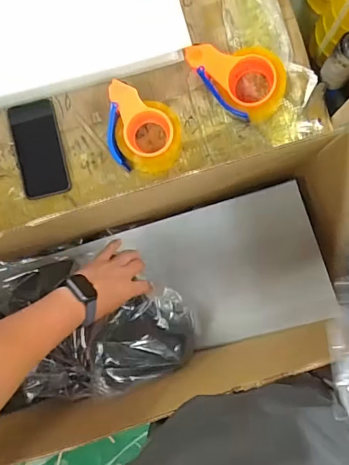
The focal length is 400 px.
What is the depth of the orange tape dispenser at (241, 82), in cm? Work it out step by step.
Edge pixels: (188, 66), (284, 66)
Physical size: about 15.9 cm
Size in the image = 284 - 188 = 96 px
Distance = focal length * physical size / size in the image = 400 * 15.9 / 96 = 66.2 cm
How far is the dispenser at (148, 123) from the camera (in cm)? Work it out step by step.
Edge pixels: (129, 84), (129, 170)
Physical size: about 14.5 cm
Size in the image = 170 - 84 = 86 px
Distance = focal length * physical size / size in the image = 400 * 14.5 / 86 = 67.4 cm
